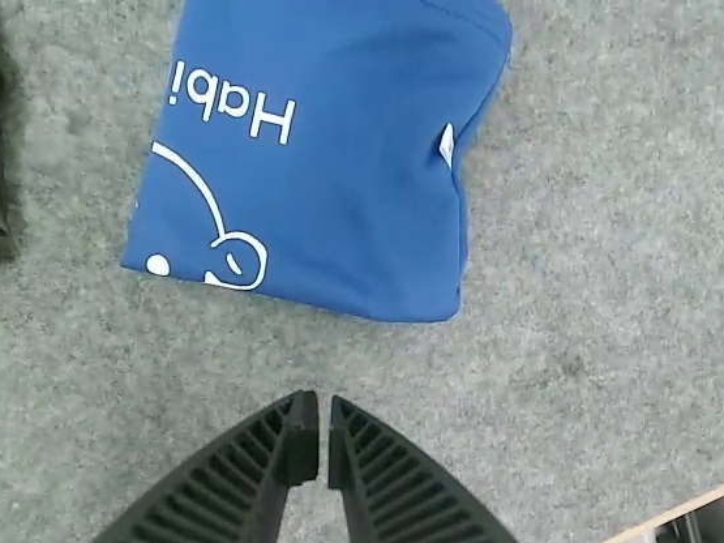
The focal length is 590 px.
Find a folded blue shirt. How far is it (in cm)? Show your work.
Pixel: (321, 144)
Endpoints: (163, 105), (461, 165)
Apparent size = √((461 − 163)² + (165 − 105)²) = 304 px
Actual size ≈ 13.6 cm
Distance = focal length × actual size ÷ apparent size = 590 × 13.6 ÷ 304 = 26.4 cm
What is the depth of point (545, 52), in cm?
31.0
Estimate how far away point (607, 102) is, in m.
0.320
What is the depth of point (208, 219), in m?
0.260
